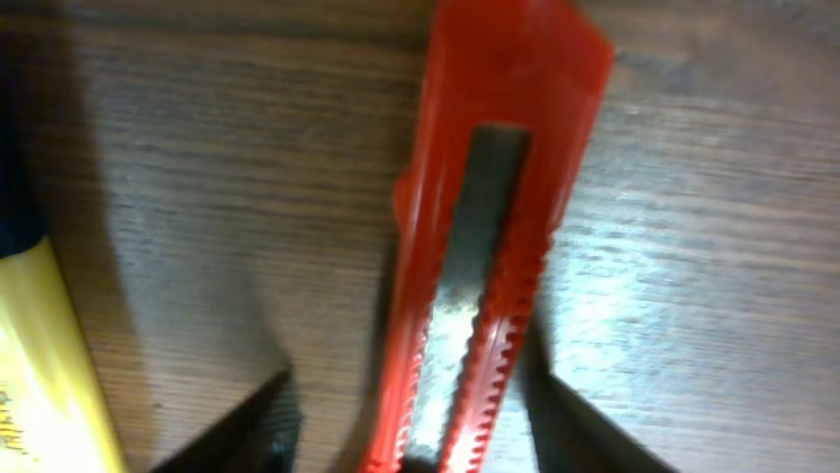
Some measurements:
How far is the red utility knife @ column 520, row 57 from the fingertips, broken down into sideways, up-down and forward-back? For the tool tip to get to the red utility knife @ column 520, row 57, move it 0.014 m to the right, 0.069 m up and 0.011 m back.
how far is the yellow marker @ column 57, row 427 off the gripper line vertically in the hand cam In the wrist camera image, the vertical offset of the yellow marker @ column 57, row 427 from the gripper's pointing line is 0.003 m down.
How far across, left or right, is the yellow marker @ column 57, row 427 from the jaws? Compared with the fingertips, the yellow marker @ column 57, row 427 sits off to the side by 0.076 m to the left.
